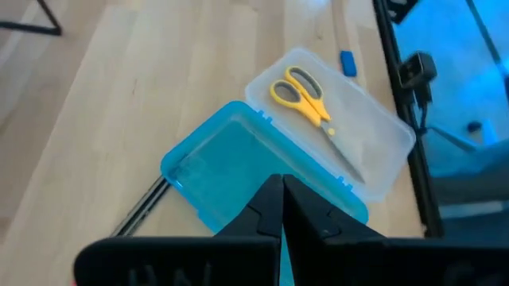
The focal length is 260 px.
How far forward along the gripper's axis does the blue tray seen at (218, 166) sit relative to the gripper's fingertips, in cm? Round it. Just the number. 19
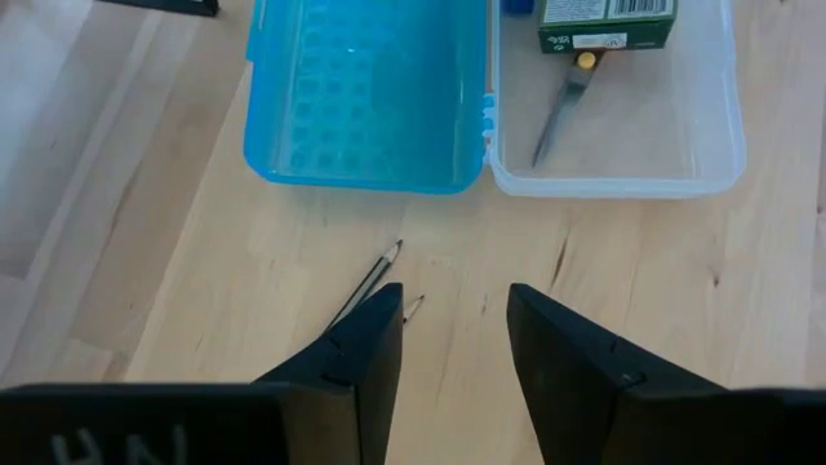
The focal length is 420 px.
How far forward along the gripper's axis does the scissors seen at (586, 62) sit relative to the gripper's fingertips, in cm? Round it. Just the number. 19
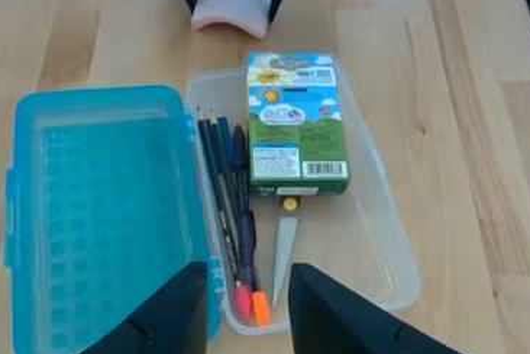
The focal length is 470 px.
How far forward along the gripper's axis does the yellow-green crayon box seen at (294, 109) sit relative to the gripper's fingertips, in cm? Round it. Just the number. 27
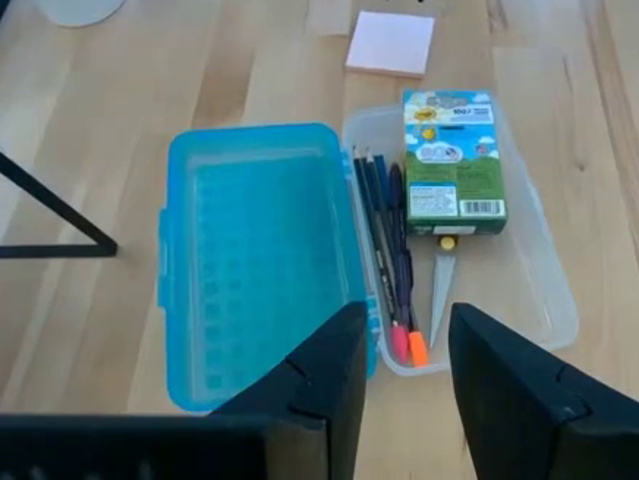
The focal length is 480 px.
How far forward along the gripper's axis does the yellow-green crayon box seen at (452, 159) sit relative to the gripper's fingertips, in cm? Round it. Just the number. 26
